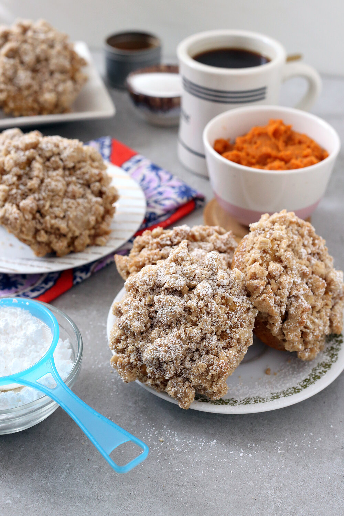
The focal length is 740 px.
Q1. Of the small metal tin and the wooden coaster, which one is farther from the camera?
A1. the small metal tin

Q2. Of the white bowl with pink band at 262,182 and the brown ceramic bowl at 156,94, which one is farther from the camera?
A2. the brown ceramic bowl

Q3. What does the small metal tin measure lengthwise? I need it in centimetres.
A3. 5.9 centimetres

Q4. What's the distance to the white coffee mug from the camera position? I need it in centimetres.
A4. 56.1 centimetres

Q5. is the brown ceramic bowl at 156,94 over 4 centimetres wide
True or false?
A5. true

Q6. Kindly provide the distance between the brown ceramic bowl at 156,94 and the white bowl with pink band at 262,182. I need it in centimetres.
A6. 19.6 centimetres

